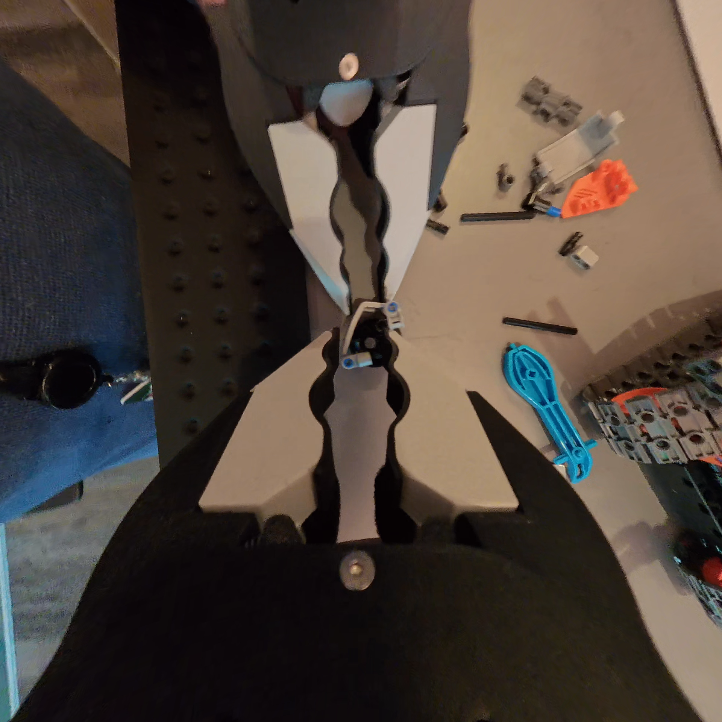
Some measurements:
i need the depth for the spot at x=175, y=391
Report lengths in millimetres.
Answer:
182 millimetres.
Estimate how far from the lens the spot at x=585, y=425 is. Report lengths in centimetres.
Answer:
19.9 centimetres.
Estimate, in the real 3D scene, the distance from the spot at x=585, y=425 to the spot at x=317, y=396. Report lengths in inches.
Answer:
7.6 inches.
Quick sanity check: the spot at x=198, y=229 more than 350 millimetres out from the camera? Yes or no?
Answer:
No.
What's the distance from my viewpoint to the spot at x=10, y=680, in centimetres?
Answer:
130.8 centimetres.
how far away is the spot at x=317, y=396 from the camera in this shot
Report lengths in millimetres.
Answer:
97 millimetres.
